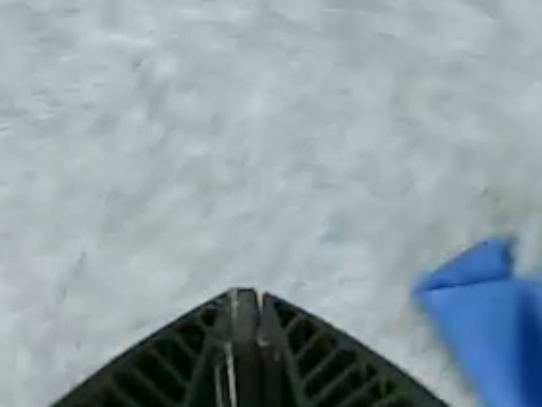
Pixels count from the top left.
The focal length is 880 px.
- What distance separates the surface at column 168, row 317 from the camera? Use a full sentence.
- The camera is separated from the surface at column 168, row 317 by 24.0 centimeters.
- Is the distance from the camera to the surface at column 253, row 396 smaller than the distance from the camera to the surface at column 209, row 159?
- Yes.
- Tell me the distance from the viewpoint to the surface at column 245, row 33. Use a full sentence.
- Along the camera's viewing axis, the surface at column 245, row 33 is 21.5 centimeters out.
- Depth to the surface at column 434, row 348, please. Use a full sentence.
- The surface at column 434, row 348 sits 24.0 centimeters from the camera.
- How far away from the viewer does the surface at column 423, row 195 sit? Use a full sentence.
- By my estimate, the surface at column 423, row 195 is 22.7 centimeters from the camera.
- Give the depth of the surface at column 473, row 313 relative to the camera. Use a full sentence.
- The surface at column 473, row 313 lies at roughly 23.5 centimeters from the camera.
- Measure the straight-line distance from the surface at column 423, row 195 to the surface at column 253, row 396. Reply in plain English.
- Straight-line distance, the surface at column 423, row 195 to the surface at column 253, row 396: 11.5 centimeters.
